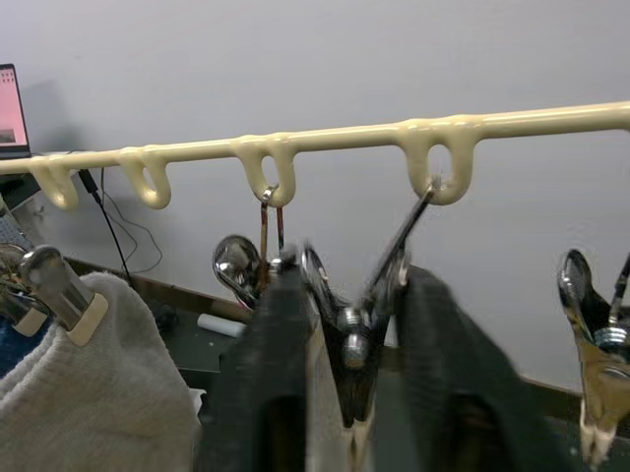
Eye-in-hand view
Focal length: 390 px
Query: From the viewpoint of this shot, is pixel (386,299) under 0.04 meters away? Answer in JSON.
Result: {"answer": false}
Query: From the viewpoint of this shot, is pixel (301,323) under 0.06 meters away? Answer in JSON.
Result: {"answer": false}
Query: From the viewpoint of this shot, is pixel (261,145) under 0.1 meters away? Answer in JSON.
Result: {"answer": false}
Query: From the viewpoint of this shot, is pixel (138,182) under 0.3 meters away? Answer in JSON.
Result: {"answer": true}
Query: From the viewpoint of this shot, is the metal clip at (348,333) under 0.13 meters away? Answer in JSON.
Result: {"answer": true}
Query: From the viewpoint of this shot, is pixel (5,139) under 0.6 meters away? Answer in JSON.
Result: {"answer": false}
